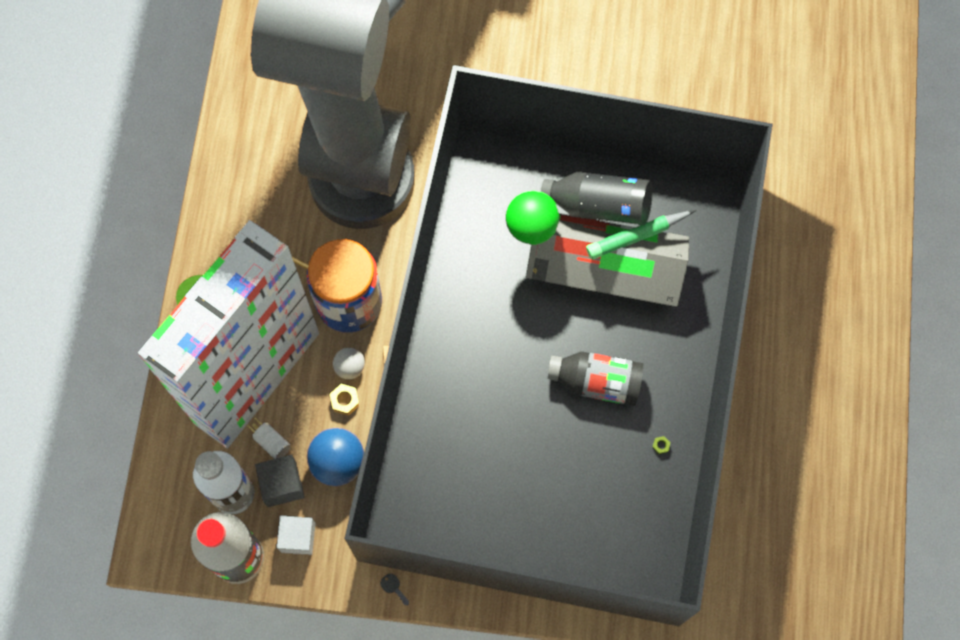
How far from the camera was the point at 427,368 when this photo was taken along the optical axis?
1.795m

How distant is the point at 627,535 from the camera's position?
172.8 centimetres

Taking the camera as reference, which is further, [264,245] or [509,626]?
[509,626]

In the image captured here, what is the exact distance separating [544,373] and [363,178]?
0.338 metres

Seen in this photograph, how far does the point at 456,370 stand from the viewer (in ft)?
5.885

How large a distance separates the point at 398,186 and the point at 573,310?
281 mm

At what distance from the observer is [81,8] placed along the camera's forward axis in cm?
282.4

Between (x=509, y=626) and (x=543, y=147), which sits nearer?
(x=509, y=626)

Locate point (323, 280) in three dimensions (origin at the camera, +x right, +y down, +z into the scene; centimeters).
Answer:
(-19.0, -4.8, 170.3)

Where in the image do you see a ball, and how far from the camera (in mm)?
(348,363), 1759 mm

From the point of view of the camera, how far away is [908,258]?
6.052 ft

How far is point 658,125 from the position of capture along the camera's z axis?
1773mm

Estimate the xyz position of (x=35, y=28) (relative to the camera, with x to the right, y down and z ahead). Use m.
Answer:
(-0.890, -0.584, 2.809)

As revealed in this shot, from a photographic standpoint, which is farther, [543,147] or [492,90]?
[543,147]

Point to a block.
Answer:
(296, 535)

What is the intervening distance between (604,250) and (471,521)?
37.3cm

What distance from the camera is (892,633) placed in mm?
1694

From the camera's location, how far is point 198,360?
148.7 cm

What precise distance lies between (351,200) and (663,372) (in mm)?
462
